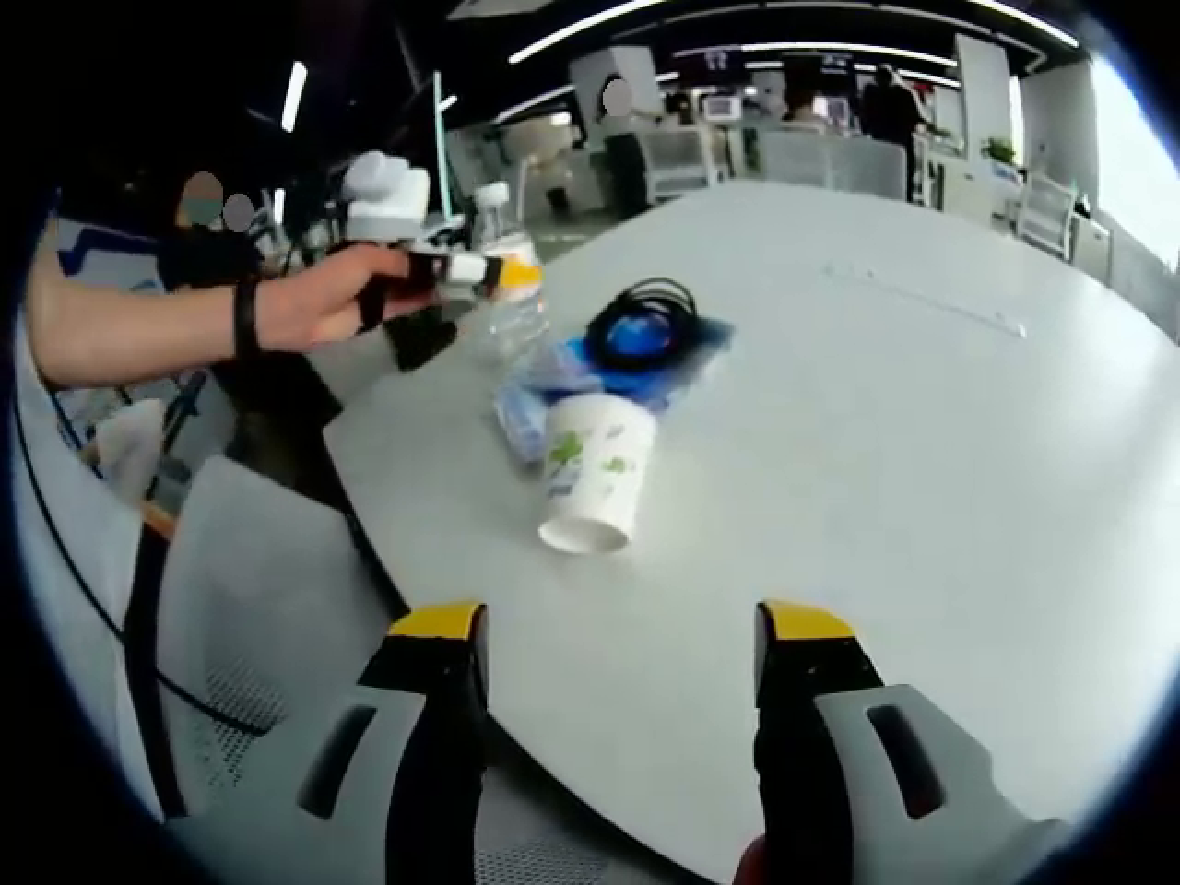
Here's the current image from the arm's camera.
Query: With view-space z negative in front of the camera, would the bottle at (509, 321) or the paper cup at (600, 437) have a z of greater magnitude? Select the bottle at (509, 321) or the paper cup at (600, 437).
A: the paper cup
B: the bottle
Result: B
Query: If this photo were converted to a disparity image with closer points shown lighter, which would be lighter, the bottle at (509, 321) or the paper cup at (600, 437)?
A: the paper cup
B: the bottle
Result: A
